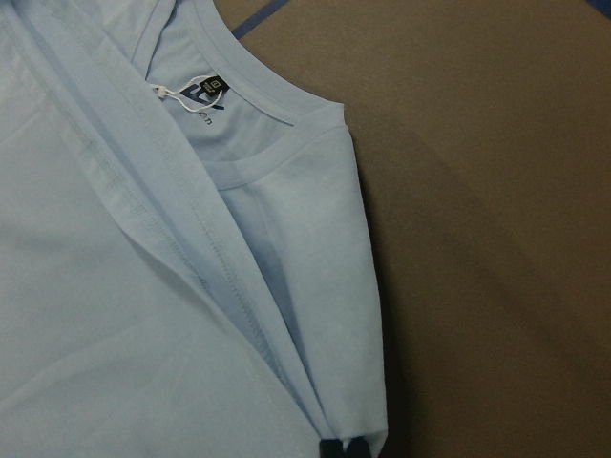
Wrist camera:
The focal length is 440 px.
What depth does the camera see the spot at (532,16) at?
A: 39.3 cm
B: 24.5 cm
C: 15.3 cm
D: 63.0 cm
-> B: 24.5 cm
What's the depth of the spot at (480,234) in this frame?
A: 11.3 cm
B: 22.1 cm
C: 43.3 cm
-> B: 22.1 cm
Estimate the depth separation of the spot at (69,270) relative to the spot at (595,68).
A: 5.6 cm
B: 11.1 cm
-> A: 5.6 cm
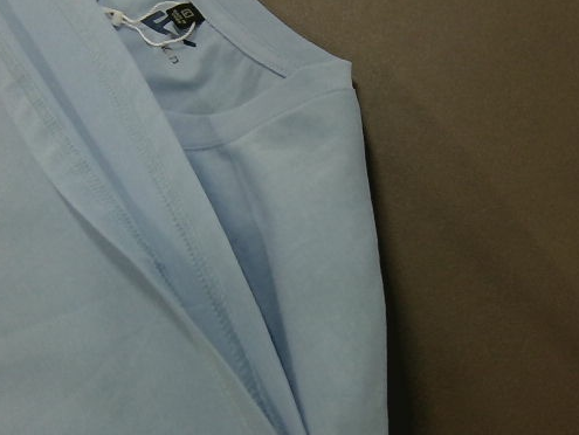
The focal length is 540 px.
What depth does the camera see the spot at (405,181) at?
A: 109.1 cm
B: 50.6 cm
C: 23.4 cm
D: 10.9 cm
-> C: 23.4 cm
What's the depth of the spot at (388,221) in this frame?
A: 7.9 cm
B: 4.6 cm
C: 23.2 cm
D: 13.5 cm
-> C: 23.2 cm
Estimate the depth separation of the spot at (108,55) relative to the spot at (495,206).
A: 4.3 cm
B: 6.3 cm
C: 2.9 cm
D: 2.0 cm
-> B: 6.3 cm
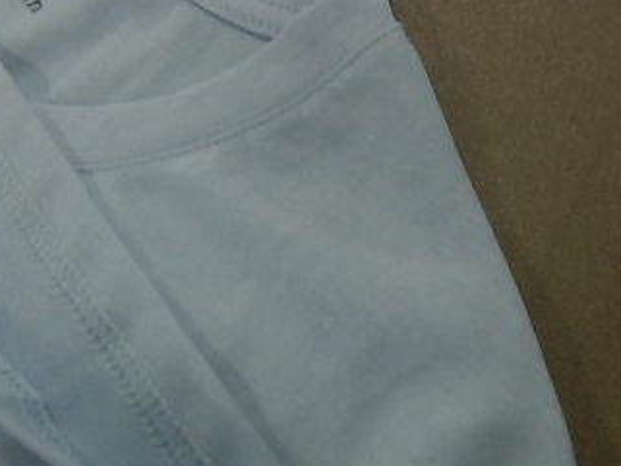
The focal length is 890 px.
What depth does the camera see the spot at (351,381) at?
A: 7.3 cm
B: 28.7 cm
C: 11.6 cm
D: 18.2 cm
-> D: 18.2 cm
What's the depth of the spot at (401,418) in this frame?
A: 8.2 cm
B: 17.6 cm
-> B: 17.6 cm
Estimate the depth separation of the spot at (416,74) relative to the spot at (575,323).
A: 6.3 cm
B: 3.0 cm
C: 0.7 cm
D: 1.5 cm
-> B: 3.0 cm
